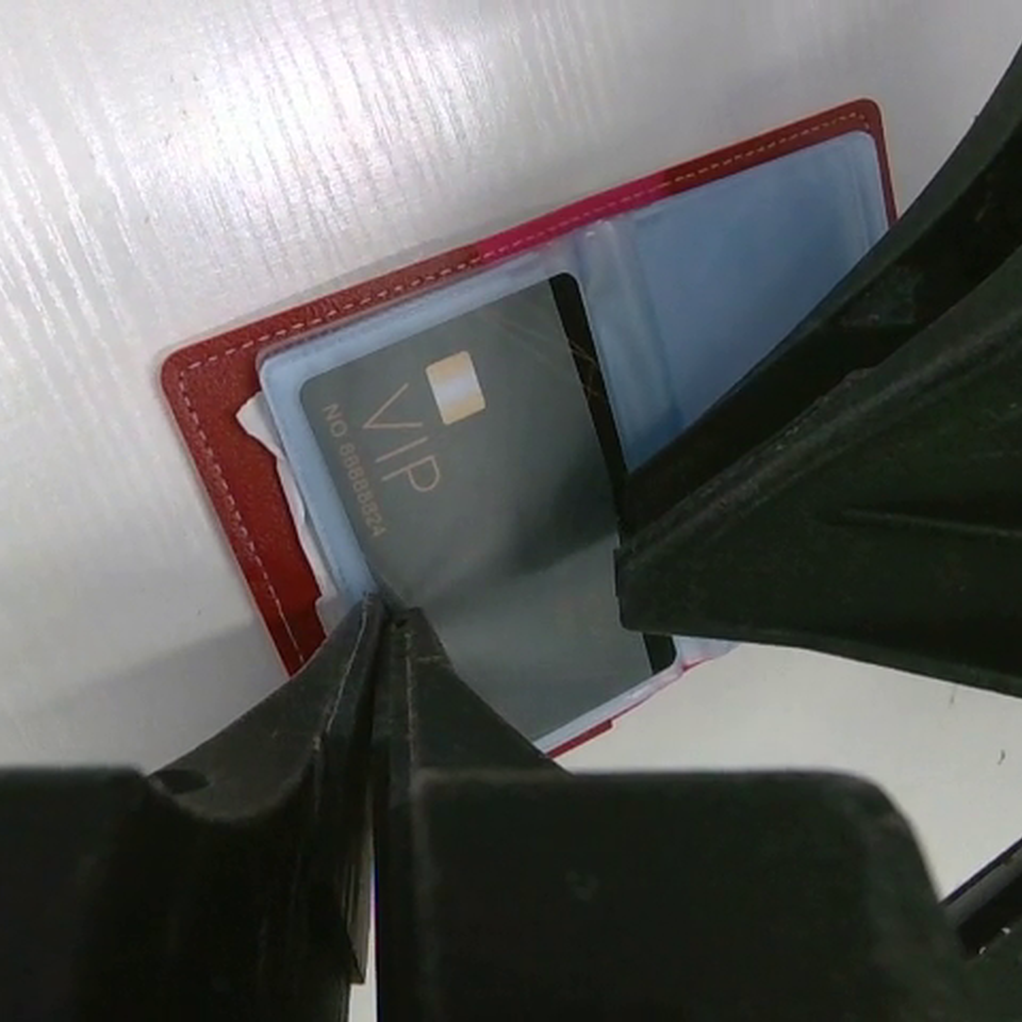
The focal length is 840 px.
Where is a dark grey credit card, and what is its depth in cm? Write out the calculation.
Location: (467, 437)
Edge pixels: (375, 577), (617, 477)
Size in the image = sqrt((617 - 375)^2 + (577 - 477)^2) = 262 px
True size ≈ 5.0 cm
Depth = focal length * true size / size in the image = 840 * 5.0 / 262 = 16.0 cm
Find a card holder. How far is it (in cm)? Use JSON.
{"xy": [699, 260], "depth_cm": 15.8}
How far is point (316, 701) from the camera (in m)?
0.097
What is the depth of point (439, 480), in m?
0.147
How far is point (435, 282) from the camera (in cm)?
14.5
